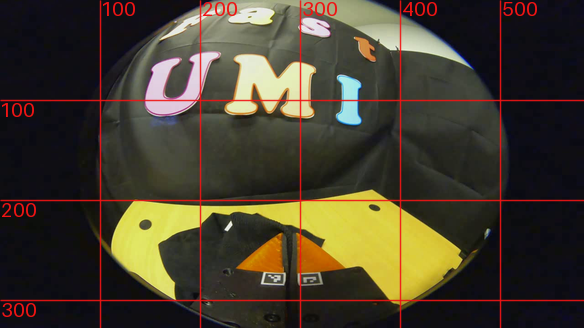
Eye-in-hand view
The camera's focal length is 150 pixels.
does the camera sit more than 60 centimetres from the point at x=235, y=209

nope

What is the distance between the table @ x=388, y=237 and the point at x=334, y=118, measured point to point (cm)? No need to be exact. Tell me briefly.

About 55 centimetres, straight-line.

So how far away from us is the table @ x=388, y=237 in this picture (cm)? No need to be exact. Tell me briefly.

About 33 centimetres from the camera.

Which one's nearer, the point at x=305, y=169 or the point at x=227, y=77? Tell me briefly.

That's the point at x=227, y=77.

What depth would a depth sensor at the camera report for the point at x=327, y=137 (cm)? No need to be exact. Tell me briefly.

Roughly 57 centimetres from the viewpoint.

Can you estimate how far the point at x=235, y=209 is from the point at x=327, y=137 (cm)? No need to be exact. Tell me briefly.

~47 centimetres

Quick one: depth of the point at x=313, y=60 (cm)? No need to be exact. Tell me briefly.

Depth: 46 centimetres.

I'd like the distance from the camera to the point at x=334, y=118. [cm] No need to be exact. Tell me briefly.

It's 56 centimetres away.

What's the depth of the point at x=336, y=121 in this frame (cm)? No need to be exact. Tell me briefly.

It's 56 centimetres away.

